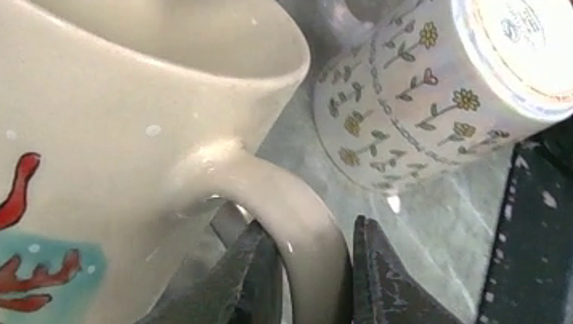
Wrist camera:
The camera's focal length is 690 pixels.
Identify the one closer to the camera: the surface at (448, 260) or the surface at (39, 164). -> surface at (39, 164)
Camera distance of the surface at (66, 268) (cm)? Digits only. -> 14.8
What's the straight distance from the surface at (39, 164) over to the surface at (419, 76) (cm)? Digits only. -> 20.3
